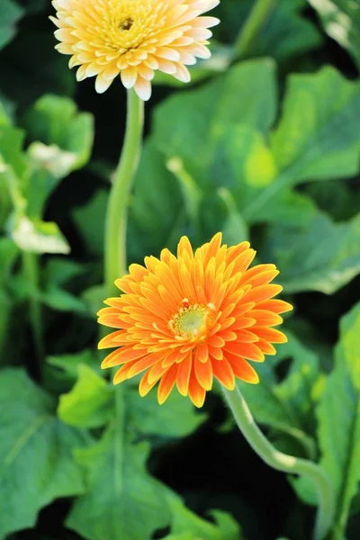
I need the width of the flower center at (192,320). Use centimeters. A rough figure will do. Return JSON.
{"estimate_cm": 2}
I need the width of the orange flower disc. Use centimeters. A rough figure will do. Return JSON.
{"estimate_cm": 10}
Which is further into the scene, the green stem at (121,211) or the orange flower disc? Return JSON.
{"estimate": "green stem"}
